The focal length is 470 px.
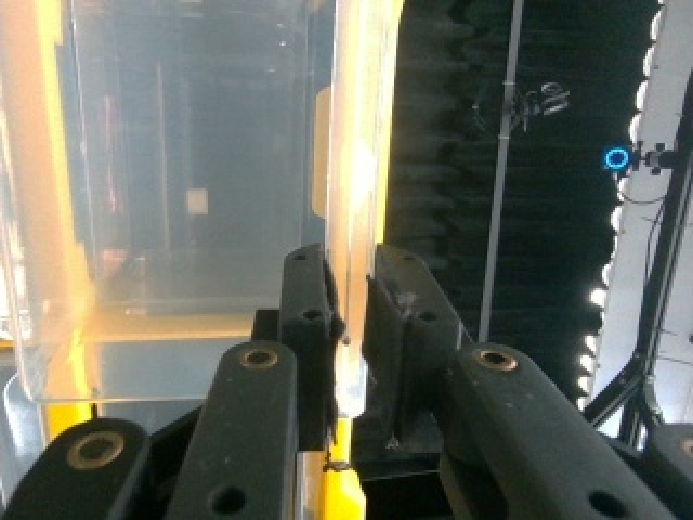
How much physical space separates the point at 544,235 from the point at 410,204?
75.4 centimetres

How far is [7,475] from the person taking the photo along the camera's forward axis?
0.13m

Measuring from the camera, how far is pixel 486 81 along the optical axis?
2.24 m

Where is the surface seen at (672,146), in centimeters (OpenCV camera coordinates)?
(93.2, -32.7, 144.1)

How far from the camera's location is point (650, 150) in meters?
1.50

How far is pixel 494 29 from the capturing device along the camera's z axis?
2228 mm

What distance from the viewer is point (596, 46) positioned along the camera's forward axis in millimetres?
2375

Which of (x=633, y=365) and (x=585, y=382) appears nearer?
(x=633, y=365)

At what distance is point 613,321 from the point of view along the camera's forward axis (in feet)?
9.03

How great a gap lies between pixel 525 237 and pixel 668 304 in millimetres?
1059

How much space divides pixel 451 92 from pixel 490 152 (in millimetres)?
346

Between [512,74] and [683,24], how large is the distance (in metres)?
0.91

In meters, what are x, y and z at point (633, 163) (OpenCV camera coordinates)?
(0.874, -0.296, 1.524)

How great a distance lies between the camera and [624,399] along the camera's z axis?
5.199ft

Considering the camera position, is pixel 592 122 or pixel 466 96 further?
pixel 592 122

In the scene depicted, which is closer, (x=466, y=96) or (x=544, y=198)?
(x=466, y=96)

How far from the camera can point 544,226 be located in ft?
8.21

